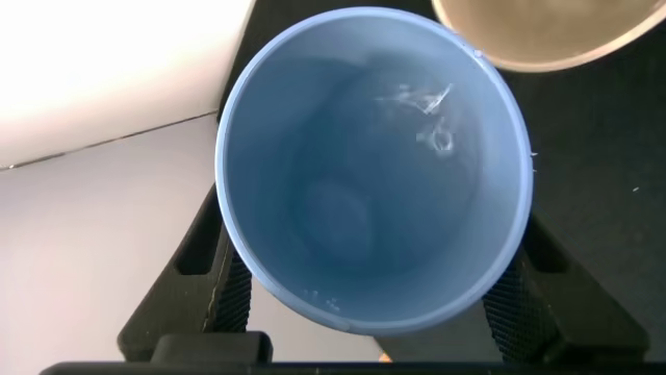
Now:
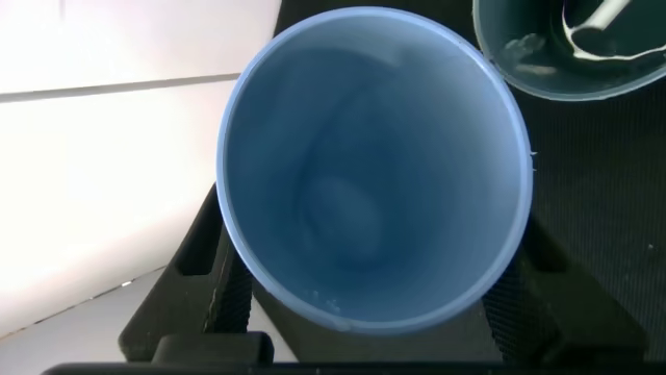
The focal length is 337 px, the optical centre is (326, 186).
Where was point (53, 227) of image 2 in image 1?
out of view
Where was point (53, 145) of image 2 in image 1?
out of view
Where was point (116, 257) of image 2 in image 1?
[51, 96]
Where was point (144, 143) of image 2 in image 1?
out of view
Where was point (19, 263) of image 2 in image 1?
out of view
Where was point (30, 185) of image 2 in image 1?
out of view
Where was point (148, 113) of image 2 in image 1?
out of view
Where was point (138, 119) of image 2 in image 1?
out of view
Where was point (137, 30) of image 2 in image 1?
out of view
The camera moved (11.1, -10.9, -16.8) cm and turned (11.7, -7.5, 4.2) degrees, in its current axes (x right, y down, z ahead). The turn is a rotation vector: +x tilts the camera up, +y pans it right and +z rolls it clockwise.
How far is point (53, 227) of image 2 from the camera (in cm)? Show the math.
Match in image 1: out of view, so can't triangulate
Depth ~ 39.9 cm
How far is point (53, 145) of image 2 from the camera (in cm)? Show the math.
Match in image 1: out of view, so can't triangulate
Depth ~ 32.1 cm
